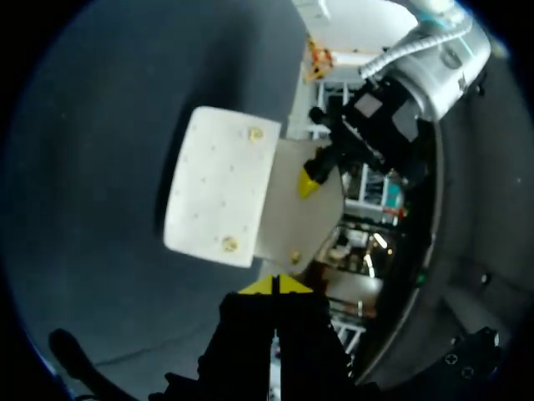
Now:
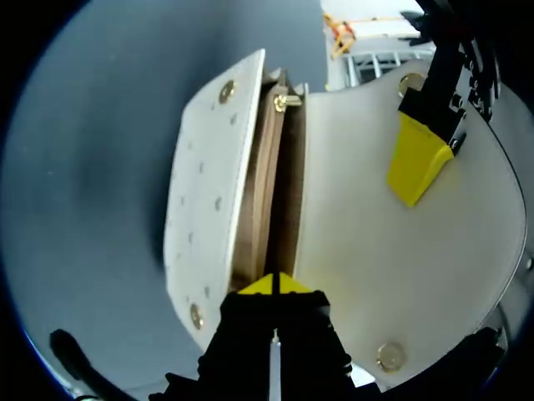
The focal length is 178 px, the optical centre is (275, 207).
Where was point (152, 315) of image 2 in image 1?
[139, 278]
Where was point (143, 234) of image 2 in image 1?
[148, 209]
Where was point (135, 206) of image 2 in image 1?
[147, 188]
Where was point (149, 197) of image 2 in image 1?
[157, 183]
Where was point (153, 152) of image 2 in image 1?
[165, 152]
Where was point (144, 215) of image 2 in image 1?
[151, 196]
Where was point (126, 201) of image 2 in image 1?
[141, 183]
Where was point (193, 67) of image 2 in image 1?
[199, 95]
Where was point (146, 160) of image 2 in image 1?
[160, 157]
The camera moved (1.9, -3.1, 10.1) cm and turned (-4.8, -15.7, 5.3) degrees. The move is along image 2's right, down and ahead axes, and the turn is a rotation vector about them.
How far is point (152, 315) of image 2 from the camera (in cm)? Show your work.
Match in image 1: (139, 278)
Lens distortion: too large to triangulate
Depth by eye ≈ 15.4 cm
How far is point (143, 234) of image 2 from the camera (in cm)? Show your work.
Match in image 1: (148, 209)
Lens distortion: too large to triangulate
Depth by eye ≈ 14.9 cm
